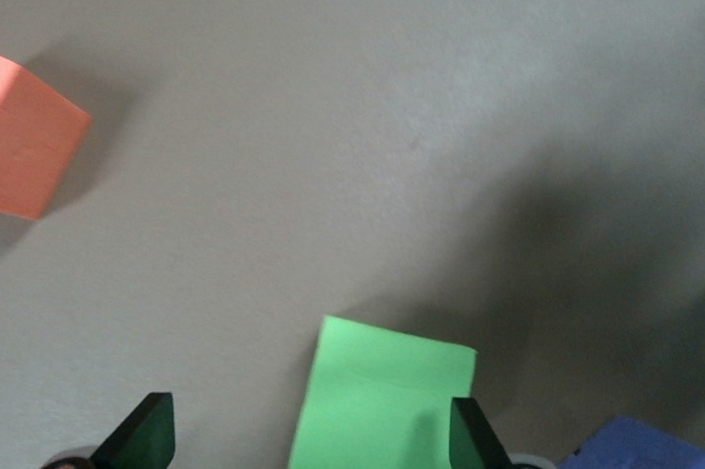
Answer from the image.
forward distance from the fingertips along the approach axis to the green block at [371, 434]:
0.01 m
remaining TCP advance to the purple block at [631, 452]:
0.04 m
in-plane offset from the gripper's centerline to the green block at [371, 434]:
Right by 0.02 m, then down by 0.01 m
the purple block at [631, 452] sideways distance from gripper:
Right by 0.14 m
